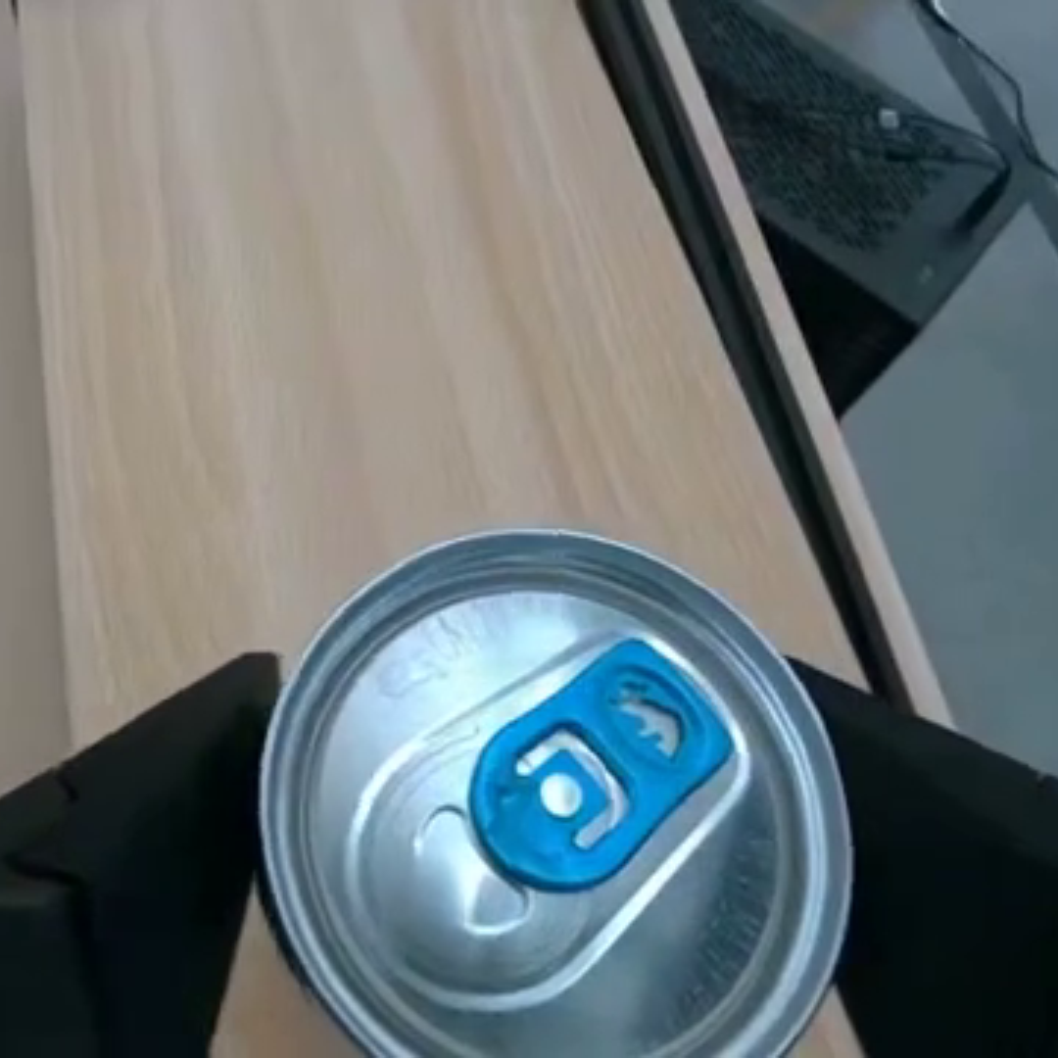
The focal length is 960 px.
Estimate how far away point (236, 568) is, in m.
0.244
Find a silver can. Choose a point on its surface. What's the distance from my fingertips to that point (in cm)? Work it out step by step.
Where the fingertips would meet: at (525, 695), depth ≈ 10.9 cm
Silver can: at (556, 821), depth ≈ 8.5 cm
Forward = object depth - fingertip depth = 8.5 - 10.9 = -2.4 cm
Right of the fingertips ≈ 0.0 cm
Down from the fingertips ≈ 0.7 cm
Distance = √(forward² + right² + down²) = √((-2.4)² + 0.0² + 0.7²) = 2.5 cm
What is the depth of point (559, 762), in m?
0.088
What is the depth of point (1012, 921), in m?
0.065
